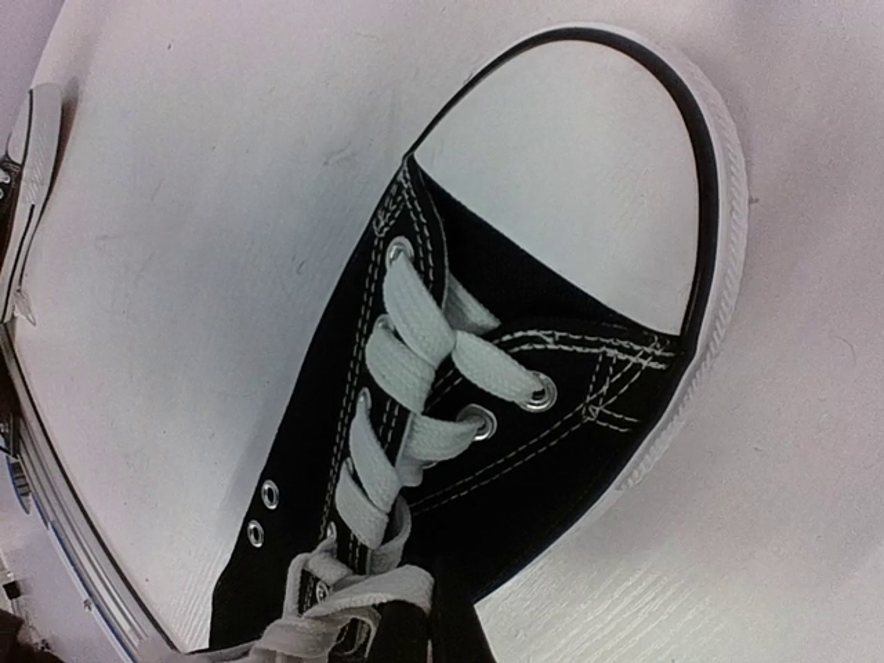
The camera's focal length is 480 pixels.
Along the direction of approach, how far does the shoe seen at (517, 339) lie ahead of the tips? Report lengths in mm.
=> 19 millimeters
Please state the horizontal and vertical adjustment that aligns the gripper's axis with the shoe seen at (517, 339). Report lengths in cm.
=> right: 1.4 centimeters / up: 4.6 centimeters
